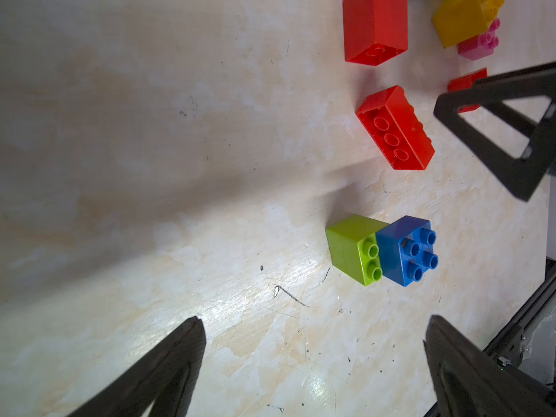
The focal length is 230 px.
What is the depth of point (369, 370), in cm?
22.7
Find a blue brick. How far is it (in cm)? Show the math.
Position in the image: (407, 239)
Endpoints: (403, 217), (413, 281)
Size in pixels = √((413 - 403)² + (281 - 217)²) = 65 px
Real size ≈ 4.0 cm
Depth = focal length × real size / size in pixels = 230 × 4.0 / 65 = 14.2 cm
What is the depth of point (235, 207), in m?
0.147
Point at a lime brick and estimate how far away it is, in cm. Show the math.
Position in the image: (351, 235)
Endpoints: (351, 276), (358, 215)
Size in pixels = √((358 - 351)² + (276 - 215)²) = 61 px
Real size ≈ 4.5 cm
Depth = focal length × real size / size in pixels = 230 × 4.5 / 61 = 17.0 cm
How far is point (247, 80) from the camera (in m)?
0.142
